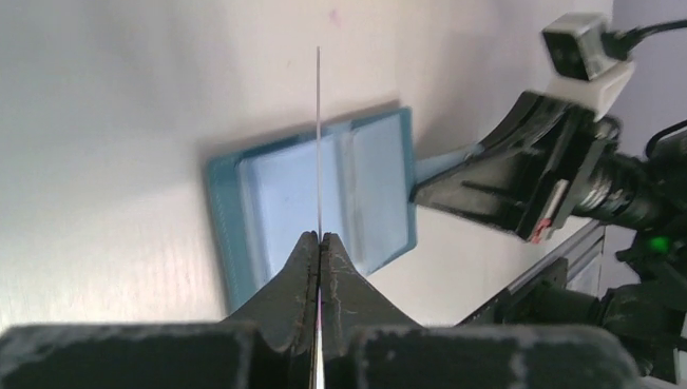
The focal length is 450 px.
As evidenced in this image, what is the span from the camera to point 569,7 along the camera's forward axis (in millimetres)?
526

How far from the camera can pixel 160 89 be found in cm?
18.8

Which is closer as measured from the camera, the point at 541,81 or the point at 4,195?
the point at 4,195

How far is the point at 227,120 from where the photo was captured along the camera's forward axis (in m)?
0.214

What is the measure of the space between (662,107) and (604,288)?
0.313 meters

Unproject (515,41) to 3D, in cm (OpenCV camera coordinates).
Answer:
(16.3, -14.5, 43.3)

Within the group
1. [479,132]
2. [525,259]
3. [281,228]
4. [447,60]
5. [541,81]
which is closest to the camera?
[281,228]

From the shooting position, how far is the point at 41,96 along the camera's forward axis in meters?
0.156

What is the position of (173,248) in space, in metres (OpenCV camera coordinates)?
(-0.077, 0.024, 0.203)

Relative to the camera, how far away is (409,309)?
1.185 feet

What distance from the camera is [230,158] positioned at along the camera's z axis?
0.710 feet

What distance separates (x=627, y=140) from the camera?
716 millimetres

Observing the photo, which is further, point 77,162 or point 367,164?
point 367,164

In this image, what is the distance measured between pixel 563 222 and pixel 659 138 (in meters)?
0.103

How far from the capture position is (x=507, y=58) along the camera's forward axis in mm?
426

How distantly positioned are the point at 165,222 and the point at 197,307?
0.154 ft

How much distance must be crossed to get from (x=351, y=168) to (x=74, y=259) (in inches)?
6.09

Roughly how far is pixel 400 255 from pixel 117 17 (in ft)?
0.759

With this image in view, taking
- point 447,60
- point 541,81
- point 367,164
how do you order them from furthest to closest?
point 541,81
point 447,60
point 367,164

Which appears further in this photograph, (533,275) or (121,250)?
(533,275)

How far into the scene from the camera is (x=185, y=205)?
0.204 metres

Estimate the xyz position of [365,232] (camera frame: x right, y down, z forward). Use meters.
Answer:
(0.014, 0.024, 0.290)
